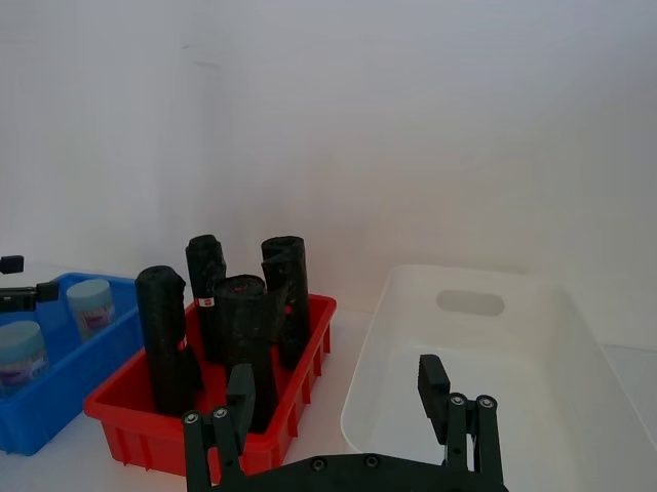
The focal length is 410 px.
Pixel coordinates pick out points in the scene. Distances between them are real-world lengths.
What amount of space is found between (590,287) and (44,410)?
623mm

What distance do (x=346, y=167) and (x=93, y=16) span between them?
409mm

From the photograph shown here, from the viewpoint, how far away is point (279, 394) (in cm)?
44.7

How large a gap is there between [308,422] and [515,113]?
410 millimetres

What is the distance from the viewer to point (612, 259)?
0.485 m

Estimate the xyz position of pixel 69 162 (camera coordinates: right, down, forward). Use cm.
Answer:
(-42.6, -13.9, 66.3)

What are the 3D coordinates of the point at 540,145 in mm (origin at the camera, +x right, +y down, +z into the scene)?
(245, -117, 461)

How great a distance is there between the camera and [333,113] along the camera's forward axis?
51.6cm

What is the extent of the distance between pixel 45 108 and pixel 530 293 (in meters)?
0.751

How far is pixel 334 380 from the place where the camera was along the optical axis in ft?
1.546

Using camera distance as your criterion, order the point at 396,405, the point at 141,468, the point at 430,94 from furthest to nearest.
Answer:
1. the point at 430,94
2. the point at 396,405
3. the point at 141,468

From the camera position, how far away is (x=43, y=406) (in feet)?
1.243

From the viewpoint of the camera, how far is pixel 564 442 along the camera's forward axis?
366mm

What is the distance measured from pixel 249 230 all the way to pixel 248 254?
0.042 meters

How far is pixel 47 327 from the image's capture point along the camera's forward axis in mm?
550

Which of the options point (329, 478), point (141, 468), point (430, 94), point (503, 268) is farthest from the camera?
point (503, 268)

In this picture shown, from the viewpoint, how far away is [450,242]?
1.762ft

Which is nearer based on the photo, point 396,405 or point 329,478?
point 329,478

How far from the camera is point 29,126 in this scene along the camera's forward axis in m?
0.657

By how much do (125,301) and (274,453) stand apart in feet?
1.119

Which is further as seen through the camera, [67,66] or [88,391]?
[67,66]

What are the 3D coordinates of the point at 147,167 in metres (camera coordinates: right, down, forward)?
(-0.279, -0.123, 0.625)

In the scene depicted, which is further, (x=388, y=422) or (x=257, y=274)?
(x=257, y=274)
